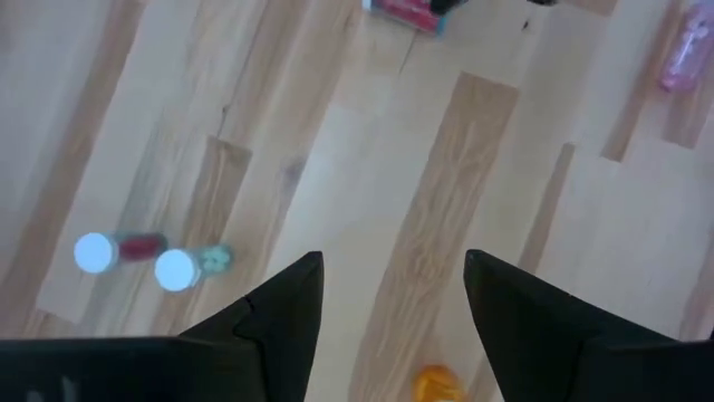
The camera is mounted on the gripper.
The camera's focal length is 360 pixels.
fingertip-to-white-capped pink bottle displacement - Right by 22 cm / up by 7 cm / forward by 18 cm
sideways offset of the white cap at <176, 271> from fingertips - Left by 13 cm
tool-frame up/down offset to the white cap at <176, 271> - Down by 6 cm
